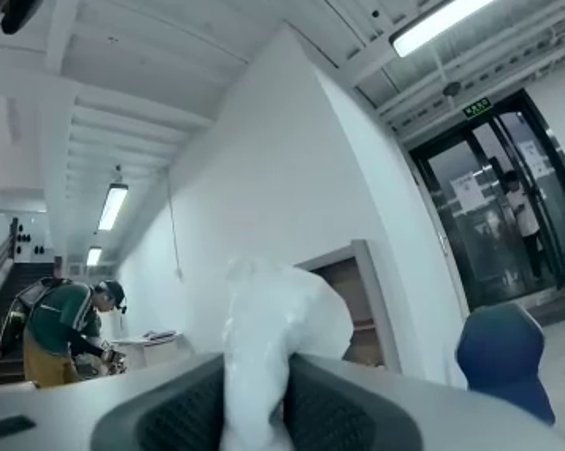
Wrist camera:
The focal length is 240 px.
### Depth of point 380,90 from the viewer, in meters? Round it.
~2.3 m

### Along the viewing direction, how far away is point 57,132, in meters? Round it.
~1.5 m

### what depth is point 348,157 at
Use meters. Round it.
~1.1 m

### need distance point 404,124 to point 187,306
Use meters. Round it.
~3.5 m

### depth from camera for point 187,306
Use meters. Round it.
~2.1 m

